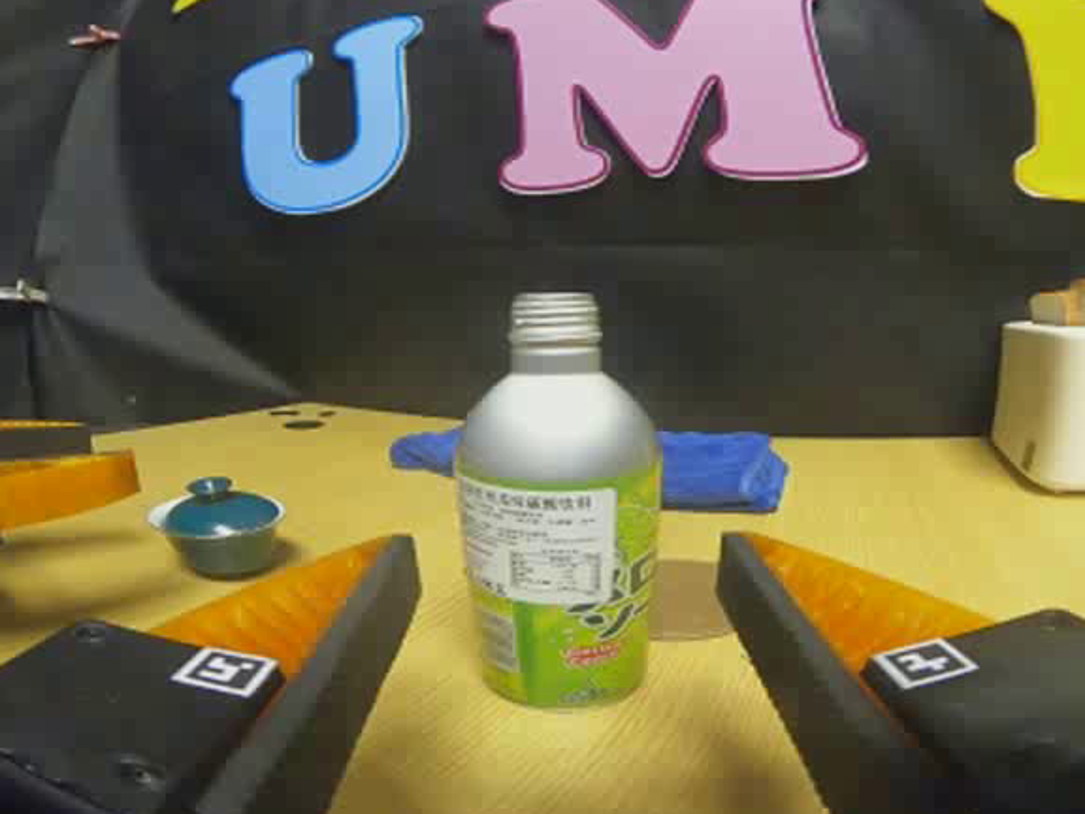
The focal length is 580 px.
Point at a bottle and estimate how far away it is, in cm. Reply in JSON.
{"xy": [558, 519], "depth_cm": 17.2}
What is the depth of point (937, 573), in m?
0.27
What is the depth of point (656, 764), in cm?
15.8
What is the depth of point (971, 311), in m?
0.49
